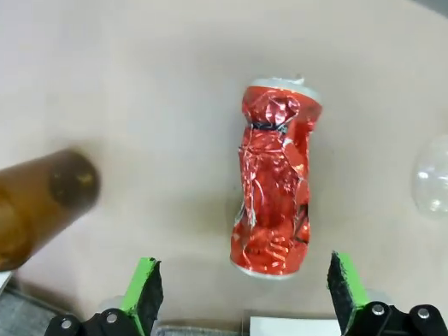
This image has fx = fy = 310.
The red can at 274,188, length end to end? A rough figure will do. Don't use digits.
One hundred twenty-one millimetres
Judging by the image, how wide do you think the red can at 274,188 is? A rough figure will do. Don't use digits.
Forty-three millimetres
